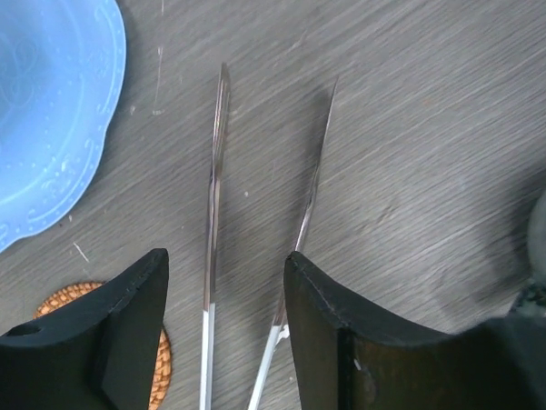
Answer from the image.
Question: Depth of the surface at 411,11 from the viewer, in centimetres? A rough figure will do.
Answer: 25

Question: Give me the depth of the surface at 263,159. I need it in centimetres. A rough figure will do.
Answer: 25

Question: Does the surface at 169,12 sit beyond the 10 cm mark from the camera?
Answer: Yes.

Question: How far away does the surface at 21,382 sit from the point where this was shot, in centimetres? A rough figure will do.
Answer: 5

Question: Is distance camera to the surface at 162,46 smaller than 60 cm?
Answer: Yes.

